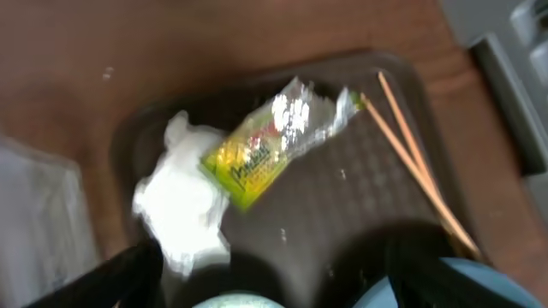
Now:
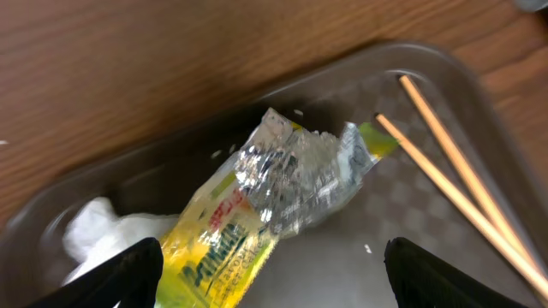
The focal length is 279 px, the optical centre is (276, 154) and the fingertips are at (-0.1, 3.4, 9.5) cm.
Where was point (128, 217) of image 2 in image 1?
[200, 128]
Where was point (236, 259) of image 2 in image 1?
[263, 168]
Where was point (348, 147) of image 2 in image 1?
[342, 100]
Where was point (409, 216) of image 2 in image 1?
[370, 158]
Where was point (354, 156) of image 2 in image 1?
[345, 107]
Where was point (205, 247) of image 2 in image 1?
[245, 157]
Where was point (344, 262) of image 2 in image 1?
[327, 180]
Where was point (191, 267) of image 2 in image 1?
[236, 168]
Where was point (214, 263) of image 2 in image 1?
[250, 168]
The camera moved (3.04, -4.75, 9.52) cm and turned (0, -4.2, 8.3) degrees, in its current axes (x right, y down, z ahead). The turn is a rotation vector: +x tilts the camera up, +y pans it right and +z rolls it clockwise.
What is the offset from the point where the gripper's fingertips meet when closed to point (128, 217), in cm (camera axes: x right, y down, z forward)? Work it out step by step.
Match in image 1: (200, 128)
Lens distortion: small
Without the rotation = (200, 128) rotated by (0, 4.2, -8.3) degrees = (219, 138)
Disparity in x = 219 - 128 = 91 px
Pixels from centre = 219 - 276 = -57 px
Depth = (focal length × move right - pixels from centre × move ahead) / disparity = (279 × 3.04 - (-57) × 9.52) / 91 = (848.16 - (-542.64)) / 91 = 1390.8 / 91 = 15.3 cm
Right of the camera = (x - centre x) × depth / focal length = (128 - 276) × 15.3 / 279 = -8.1 cm
Down from the camera = (y - centre y) × depth / focal length = (217 - 154) × 15.3 / 279 = 3.5 cm
Offset = (right, down, depth) - fingertips = (-8.1, 3.5, 15.3) - (-0.1, 3.4, 9.5) = (-8.0, 0.1, 5.8) cm
Would the fingertips close on that exact spot? no
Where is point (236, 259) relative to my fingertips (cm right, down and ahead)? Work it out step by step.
Match in image 1: (263, 168)
Lens distortion: small
Without the rotation = (263, 168) rotated by (0, 4.2, -8.3) degrees = (286, 168)
Disparity in y = 168 - 259 = -91 px
Pixels from centre = 168 - 154 = 14 px
Depth = (focal length × move down - pixels from centre × move ahead) / disparity = (279 × (-4.75) - 14 × 9.52) / (-91) = (-1325.25 - 133.28) / (-91) = -1458.53 / (-91) = 16.0 cm
Right of the camera = (x - centre x) × depth / focal length = (236 - 276) × 16.0 / 279 = -2.3 cm
Down from the camera = (y - centre y) × depth / focal length = (259 - 154) × 16.0 / 279 = 6.0 cm
Offset = (right, down, depth) - fingertips = (-2.3, 6.0, 16.0) - (-0.1, 3.4, 9.5) = (-2.2, 2.6, 6.5) cm
Would the fingertips close on that exact spot? no
